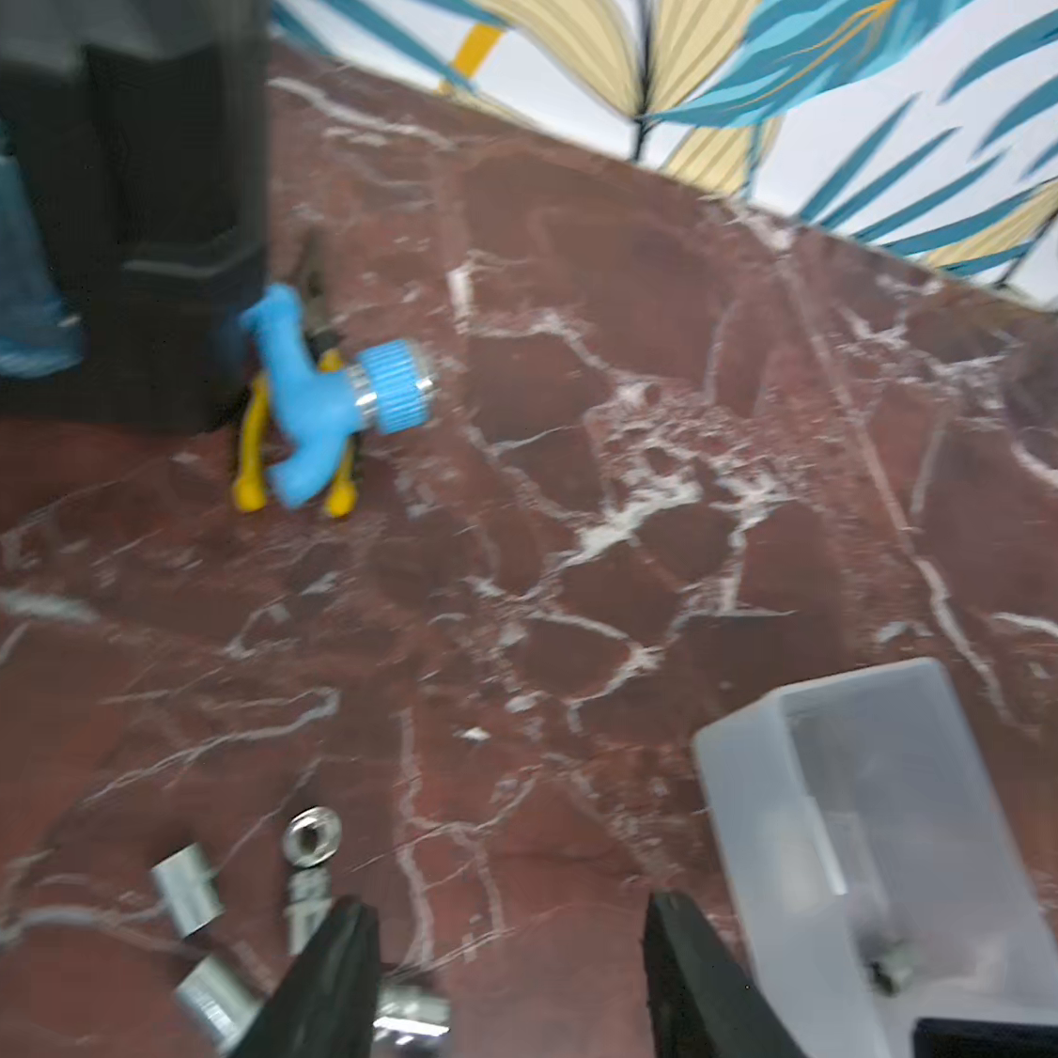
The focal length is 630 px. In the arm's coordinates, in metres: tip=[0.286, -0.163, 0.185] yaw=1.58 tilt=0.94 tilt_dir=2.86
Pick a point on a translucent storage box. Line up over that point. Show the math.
Translucent storage box: pixel (891, 913)
Going straight down, the gripper lands at: (340, 881)
Error right in the picture ≈ 0.281 m
Error up in the picture ≈ -0.017 m
Picture right, in the arm's axes = (cos(yaw), sin(yaw)) = (cos(1.58), sin(1.58)) = (-0.009, 1.000)
Picture up, in the arm's axes = (-sin(yaw), cos(yaw)) = (-1.000, -0.009)
Move = error right * picture right + error up * picture up = 0.281 * (-0.009, 1.000) + (-0.017) * (-1.000, -0.009) = (0.014, 0.281) m
Goal = tip + move = (0.286, -0.163) + (0.014, 0.281) = (0.300, 0.118) m
Length of the move = sqrt(0.014^2 + 0.281^2) = 0.281 m
Lined up already (within 0.02 m)? 0.281 >= 0.02, so no
